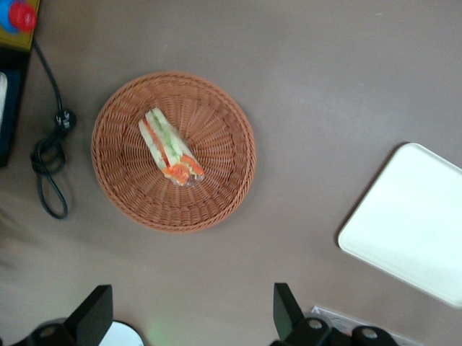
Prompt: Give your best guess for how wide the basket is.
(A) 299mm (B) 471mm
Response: (A)

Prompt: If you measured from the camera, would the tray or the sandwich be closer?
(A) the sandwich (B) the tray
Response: (A)

